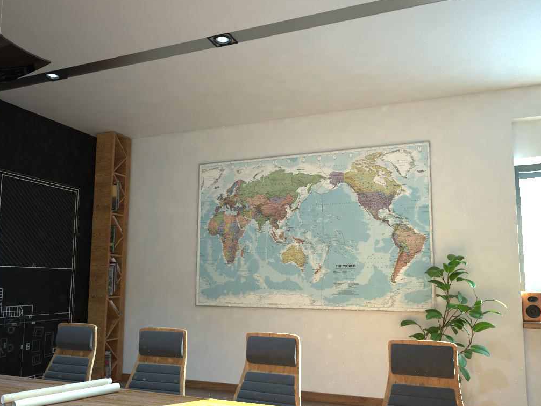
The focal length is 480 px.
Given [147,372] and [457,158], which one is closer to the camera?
[147,372]

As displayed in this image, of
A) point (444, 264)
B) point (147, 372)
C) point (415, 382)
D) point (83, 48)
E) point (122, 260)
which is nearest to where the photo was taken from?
point (415, 382)

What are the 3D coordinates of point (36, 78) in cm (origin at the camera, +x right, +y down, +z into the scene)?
(-263, -139, 542)

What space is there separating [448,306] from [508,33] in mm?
2637

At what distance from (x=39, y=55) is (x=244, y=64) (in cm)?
206

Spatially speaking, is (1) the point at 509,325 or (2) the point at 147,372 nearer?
(2) the point at 147,372

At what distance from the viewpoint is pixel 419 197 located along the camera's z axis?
5772 mm

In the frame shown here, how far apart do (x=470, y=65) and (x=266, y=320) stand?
12.8 ft

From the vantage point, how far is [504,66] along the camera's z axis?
16.6 ft

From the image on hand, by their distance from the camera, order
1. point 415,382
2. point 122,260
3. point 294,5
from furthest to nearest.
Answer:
point 122,260 > point 294,5 > point 415,382

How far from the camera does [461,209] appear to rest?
5.59 meters

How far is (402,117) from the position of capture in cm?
603

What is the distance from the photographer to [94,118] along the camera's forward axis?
6694mm

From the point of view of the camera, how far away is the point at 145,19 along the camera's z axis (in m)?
4.19

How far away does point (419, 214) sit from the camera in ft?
18.8

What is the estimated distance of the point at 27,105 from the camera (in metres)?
6.22

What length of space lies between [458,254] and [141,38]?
4.13m

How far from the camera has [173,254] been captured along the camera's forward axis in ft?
23.0

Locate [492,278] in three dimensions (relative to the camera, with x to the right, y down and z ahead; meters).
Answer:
(2.50, 0.86, 5.34)

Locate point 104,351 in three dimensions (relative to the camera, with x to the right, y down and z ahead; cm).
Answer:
(-237, 211, 668)

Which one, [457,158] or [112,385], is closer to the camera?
[112,385]

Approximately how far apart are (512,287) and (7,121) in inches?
251

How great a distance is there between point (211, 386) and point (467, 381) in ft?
10.7
